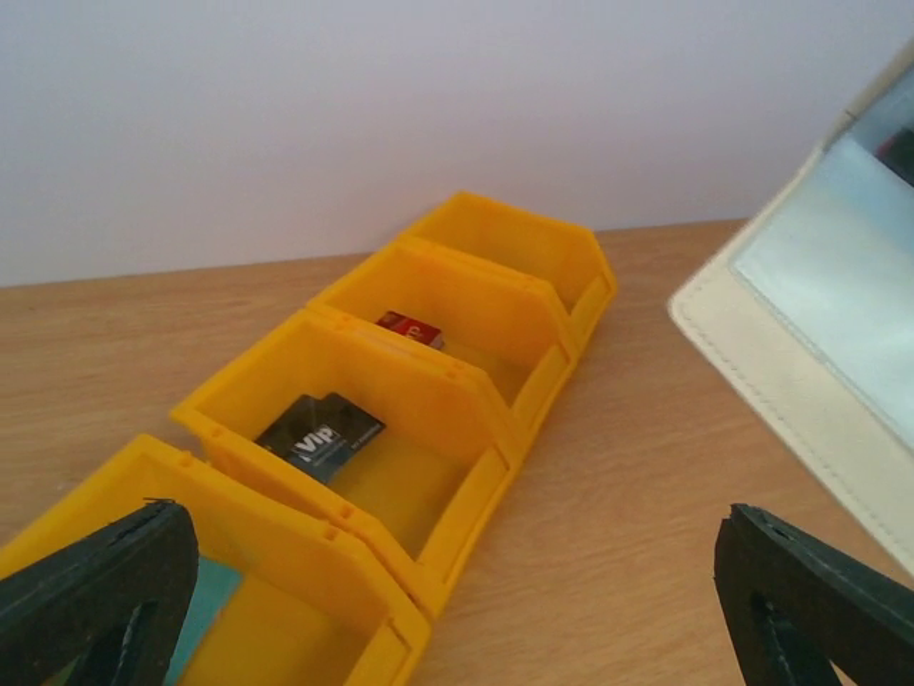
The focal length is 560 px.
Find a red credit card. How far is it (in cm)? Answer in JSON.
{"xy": [402, 320], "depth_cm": 48.4}
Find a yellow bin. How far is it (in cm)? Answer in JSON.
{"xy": [316, 615], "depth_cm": 30.4}
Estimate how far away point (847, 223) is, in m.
0.149
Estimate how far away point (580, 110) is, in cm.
58.0
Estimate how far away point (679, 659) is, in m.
0.305
